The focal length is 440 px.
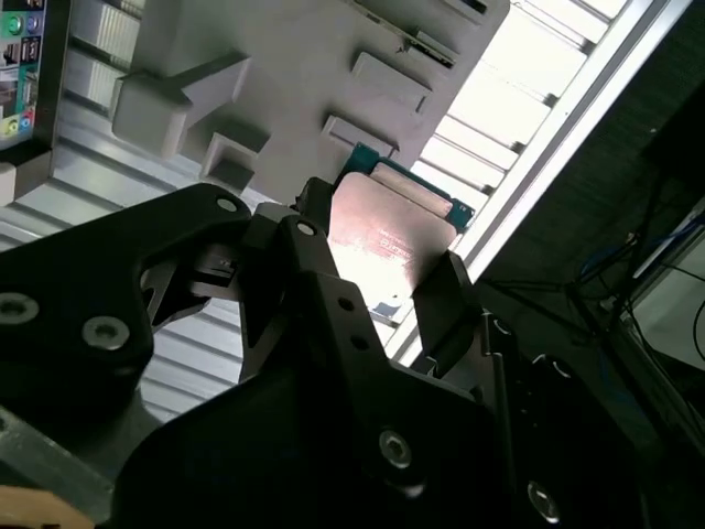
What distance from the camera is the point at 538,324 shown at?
1428 millimetres

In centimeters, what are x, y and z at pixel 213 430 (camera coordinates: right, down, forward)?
(-1.9, 2.4, 6.1)

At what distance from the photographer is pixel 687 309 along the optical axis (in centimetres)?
125.2

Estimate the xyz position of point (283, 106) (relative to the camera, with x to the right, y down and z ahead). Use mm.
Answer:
(-50, -115, 323)

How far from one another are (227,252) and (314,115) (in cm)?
24.6

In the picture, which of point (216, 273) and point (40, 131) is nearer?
point (216, 273)

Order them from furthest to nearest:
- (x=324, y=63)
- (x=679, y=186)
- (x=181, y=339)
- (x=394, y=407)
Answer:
(x=679, y=186) → (x=181, y=339) → (x=324, y=63) → (x=394, y=407)

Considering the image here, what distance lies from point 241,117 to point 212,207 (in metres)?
0.250

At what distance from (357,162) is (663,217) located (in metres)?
1.411

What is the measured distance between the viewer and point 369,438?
62mm

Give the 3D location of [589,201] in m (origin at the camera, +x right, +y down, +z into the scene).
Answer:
(0.682, -0.171, 1.237)

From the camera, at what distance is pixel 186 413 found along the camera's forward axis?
6.3 centimetres

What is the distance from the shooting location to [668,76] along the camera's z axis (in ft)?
3.493

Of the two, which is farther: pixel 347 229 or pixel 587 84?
pixel 587 84

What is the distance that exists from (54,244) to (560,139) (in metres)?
0.347

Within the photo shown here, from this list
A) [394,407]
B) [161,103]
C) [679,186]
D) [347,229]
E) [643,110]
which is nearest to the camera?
[394,407]

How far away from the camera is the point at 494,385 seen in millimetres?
91

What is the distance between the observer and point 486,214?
36.8cm

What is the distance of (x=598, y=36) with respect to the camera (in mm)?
296

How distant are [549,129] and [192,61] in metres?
0.268

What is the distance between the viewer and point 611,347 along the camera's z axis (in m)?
1.027

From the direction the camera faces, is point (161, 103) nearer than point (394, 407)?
No
